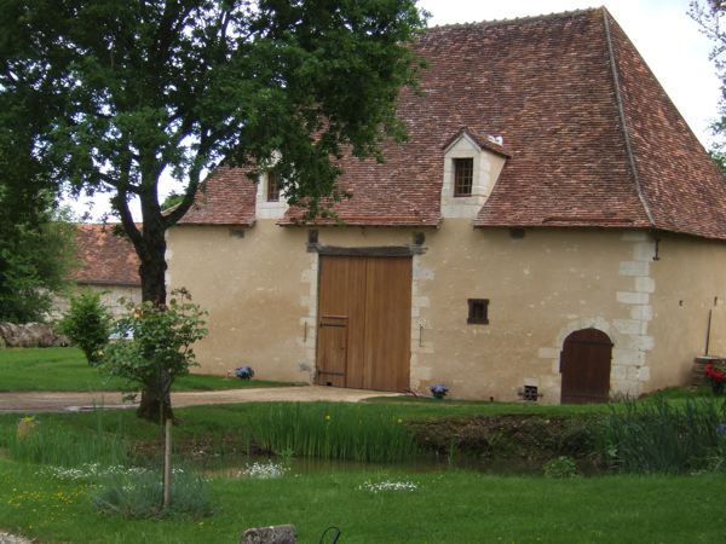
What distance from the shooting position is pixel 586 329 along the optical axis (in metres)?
19.9

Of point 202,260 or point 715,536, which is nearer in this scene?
point 715,536

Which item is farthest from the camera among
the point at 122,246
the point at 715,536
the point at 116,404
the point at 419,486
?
the point at 122,246

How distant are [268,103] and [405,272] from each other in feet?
30.2

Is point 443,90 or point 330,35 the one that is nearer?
point 330,35

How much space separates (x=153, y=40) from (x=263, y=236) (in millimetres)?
9870

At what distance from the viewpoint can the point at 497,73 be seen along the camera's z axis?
23266 mm

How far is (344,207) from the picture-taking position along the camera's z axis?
73.8ft

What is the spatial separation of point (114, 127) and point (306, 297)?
10.7 meters

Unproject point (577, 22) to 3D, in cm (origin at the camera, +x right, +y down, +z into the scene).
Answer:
(499, -581, 2314)

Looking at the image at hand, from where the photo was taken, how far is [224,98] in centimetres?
1345

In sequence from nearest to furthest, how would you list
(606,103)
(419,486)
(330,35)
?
(419,486) → (330,35) → (606,103)

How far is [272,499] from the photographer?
31.1 feet

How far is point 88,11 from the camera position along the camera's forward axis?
43.0 feet

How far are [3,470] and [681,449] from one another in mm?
7326

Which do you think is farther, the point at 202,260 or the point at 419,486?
the point at 202,260

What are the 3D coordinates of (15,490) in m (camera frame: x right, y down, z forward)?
(-3.32, 2.08, 9.50)

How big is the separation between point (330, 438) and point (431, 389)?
7.64 m

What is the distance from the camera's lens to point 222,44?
46.9ft

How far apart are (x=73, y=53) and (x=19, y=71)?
0.81 metres

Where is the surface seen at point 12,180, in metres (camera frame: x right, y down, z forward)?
(-5.25, -1.37, 14.91)

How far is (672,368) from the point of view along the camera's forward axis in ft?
67.5

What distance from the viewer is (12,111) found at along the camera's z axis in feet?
44.7
